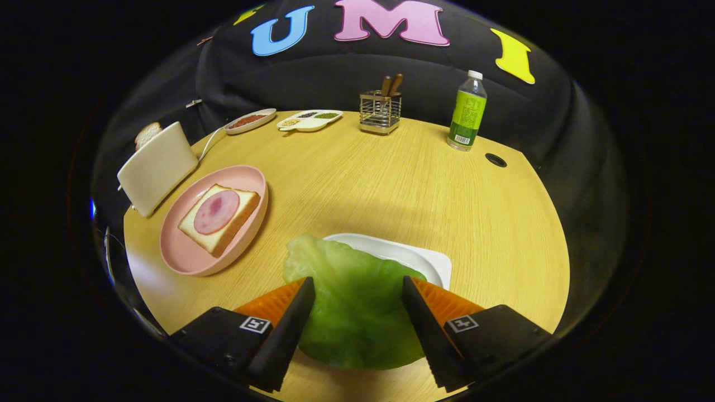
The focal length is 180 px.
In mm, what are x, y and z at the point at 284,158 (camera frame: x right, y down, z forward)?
(-152, -110, 320)

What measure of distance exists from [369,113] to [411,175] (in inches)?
8.44

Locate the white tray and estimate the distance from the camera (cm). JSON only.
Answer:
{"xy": [429, 259], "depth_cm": 15.9}

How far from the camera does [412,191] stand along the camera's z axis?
24.8 cm

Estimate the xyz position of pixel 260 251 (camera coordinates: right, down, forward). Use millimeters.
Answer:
(-120, 58, 185)

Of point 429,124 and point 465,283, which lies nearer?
point 465,283

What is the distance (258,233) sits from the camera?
0.203 metres

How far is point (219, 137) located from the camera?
471 millimetres

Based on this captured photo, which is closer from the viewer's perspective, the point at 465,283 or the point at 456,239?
the point at 465,283

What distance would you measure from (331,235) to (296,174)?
0.157 metres

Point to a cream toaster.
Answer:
(157, 168)

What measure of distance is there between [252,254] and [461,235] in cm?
24.5

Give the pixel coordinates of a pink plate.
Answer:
[184, 254]

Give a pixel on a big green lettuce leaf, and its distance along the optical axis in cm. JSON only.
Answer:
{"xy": [357, 301], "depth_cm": 12.7}

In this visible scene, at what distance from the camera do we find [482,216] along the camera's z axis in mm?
207

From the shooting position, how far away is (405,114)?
0.511m

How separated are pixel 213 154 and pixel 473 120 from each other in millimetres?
651

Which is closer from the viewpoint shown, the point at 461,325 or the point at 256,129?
the point at 461,325

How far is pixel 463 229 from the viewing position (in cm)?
19.6

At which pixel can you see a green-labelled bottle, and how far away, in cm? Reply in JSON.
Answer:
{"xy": [468, 111], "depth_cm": 26.0}

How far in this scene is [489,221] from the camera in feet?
0.655

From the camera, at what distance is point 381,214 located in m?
0.219

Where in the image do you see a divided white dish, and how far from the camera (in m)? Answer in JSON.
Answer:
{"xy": [310, 119], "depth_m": 0.424}
